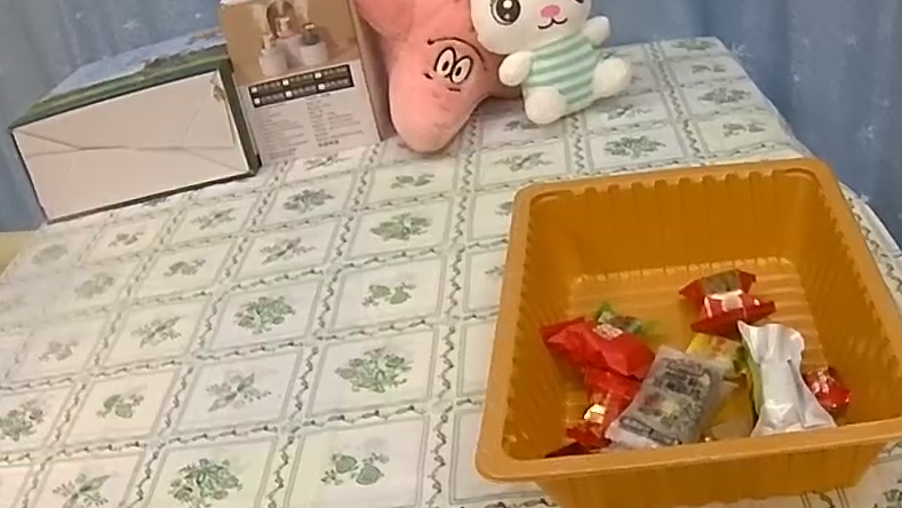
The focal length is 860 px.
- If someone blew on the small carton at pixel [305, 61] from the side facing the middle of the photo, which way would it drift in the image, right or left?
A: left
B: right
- A
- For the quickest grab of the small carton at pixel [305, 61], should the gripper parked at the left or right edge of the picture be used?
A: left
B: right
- A
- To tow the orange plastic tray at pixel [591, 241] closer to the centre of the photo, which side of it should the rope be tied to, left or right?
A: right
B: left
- B
